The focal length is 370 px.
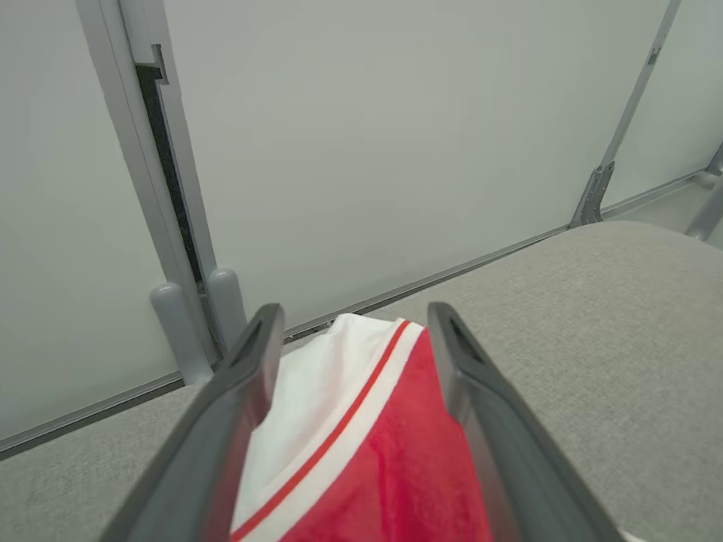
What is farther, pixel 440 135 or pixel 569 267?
pixel 440 135

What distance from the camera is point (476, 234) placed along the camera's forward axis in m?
0.800

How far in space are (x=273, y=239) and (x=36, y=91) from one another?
0.291 m

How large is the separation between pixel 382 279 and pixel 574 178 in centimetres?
57.1

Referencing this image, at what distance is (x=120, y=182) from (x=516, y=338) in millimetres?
401

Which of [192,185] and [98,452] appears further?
[192,185]

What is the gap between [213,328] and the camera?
1.789 ft

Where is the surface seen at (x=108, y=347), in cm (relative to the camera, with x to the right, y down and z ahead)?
(-32.6, 9.8, 47.7)

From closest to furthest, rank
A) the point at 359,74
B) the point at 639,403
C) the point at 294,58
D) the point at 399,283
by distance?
the point at 639,403, the point at 294,58, the point at 359,74, the point at 399,283

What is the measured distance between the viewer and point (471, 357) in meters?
0.084

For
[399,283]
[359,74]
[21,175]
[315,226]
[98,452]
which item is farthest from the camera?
[399,283]

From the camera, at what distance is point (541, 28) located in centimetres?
56.6

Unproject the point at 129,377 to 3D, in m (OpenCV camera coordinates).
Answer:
(-0.324, 0.149, 0.521)

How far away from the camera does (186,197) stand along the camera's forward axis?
0.428 m

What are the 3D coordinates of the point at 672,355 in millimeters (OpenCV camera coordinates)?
(222, 61, 261)

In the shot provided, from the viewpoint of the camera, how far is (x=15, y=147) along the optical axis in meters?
0.313

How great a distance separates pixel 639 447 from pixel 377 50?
459 mm

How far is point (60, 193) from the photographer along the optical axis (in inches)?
13.89

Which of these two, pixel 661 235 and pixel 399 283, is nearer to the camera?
pixel 661 235

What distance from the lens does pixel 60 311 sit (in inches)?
16.42

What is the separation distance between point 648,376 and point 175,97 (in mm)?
460

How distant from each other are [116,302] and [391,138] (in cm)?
41.9

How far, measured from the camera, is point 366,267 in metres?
0.668
